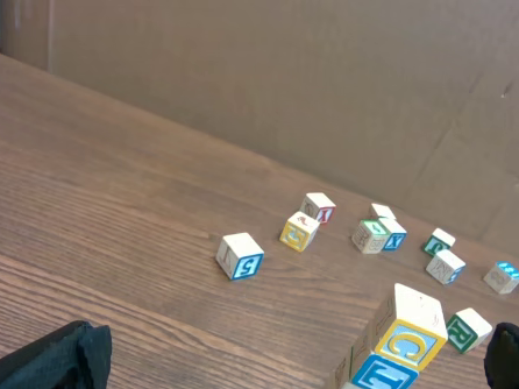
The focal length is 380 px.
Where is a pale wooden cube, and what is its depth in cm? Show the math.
Position in the image: (447, 266)
Edges: (436, 279), (454, 255)
Span in the image = sqrt((454 - 436)^2 + (279 - 255)^2) = 30 px
Real span ≈ 3.8 cm
Depth = focal length * real span / span in the image = 380 * 3.8 / 30 = 48.1 cm
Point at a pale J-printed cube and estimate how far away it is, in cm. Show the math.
Position in the image: (240, 255)
Edges: (222, 237), (255, 274)
Span in the image = sqrt((255 - 222)^2 + (274 - 237)^2) = 50 px
Real span ≈ 4.7 cm
Depth = focal length * real span / span in the image = 380 * 4.7 / 50 = 35.7 cm
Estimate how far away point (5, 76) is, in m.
0.539
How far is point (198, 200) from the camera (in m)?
0.446
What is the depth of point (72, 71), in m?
0.646
